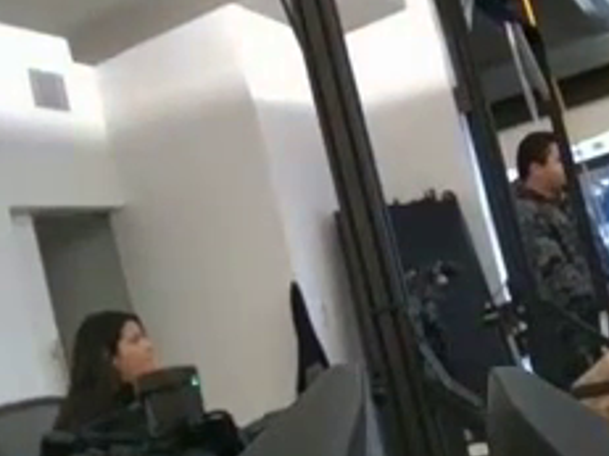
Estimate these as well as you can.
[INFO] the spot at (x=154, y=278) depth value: 4.89 m
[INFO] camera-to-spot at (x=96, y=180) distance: 4.98 m
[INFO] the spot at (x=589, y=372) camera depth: 1.99 m
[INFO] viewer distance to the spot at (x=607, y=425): 0.08 m
